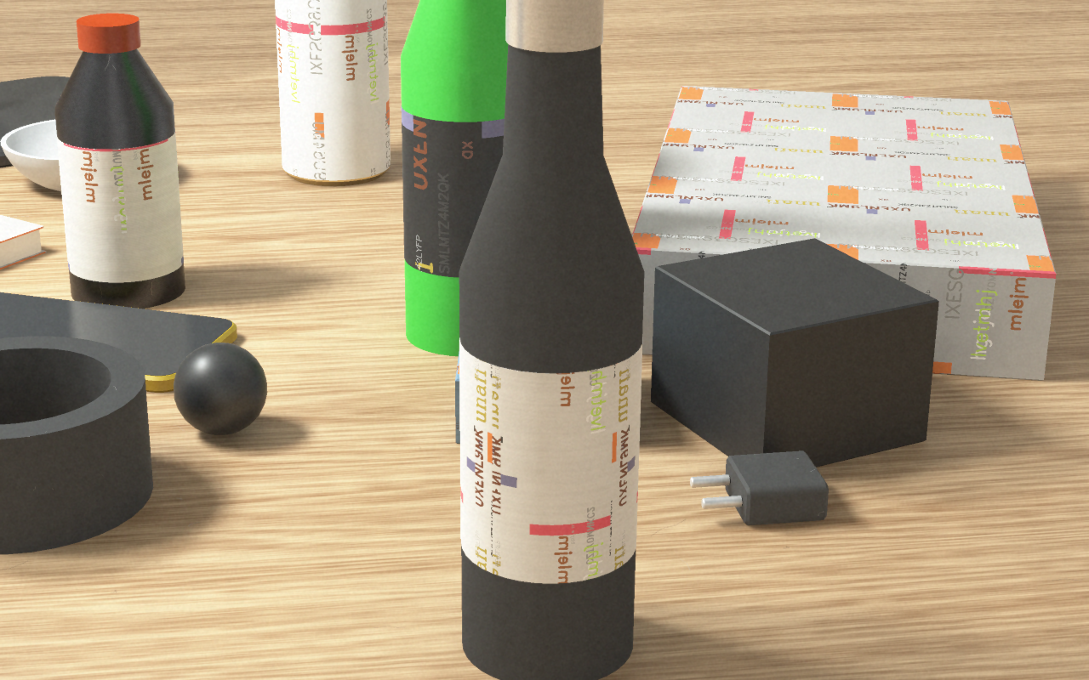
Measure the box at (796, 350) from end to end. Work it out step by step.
Real size ~ 12.2 cm
Endpoints: (653, 337), (932, 363)
Apparent size = sqrt((932 - 653)**2 + (363 - 337)**2) = 280 px
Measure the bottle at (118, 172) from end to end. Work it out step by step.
Real size ~ 14.4 cm
Endpoints: (107, 14), (128, 306)
Apparent size = sqrt((128 - 107)**2 + (306 - 14)**2) = 293 px
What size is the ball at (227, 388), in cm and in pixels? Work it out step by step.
Real size ~ 3.9 cm
Endpoints: (173, 388), (266, 388)
Apparent size = 266 - 173 = 93 px
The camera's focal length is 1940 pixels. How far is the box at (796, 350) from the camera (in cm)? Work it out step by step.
Distance = focal length * real size / apparent size = 1940 * 12.2 / 280 = 84.5 cm
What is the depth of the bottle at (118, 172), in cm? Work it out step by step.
Distance = focal length * real size / apparent size = 1940 * 14.4 / 293 = 95.3 cm
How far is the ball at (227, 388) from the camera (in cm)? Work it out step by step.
Distance = focal length * real size / apparent size = 1940 * 3.9 / 93 = 81.4 cm
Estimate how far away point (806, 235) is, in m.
0.922
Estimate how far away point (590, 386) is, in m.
0.612
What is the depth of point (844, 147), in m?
1.059
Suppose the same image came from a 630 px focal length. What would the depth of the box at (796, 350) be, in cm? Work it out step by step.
Distance = focal length * real size / apparent size = 630 * 12.2 / 280 = 27.4 cm
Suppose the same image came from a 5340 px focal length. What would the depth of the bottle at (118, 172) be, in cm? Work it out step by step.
Distance = focal length * real size / apparent size = 5340 * 14.4 / 293 = 262.4 cm
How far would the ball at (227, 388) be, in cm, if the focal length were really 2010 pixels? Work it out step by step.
Distance = focal length * real size / apparent size = 2010 * 3.9 / 93 = 84.3 cm
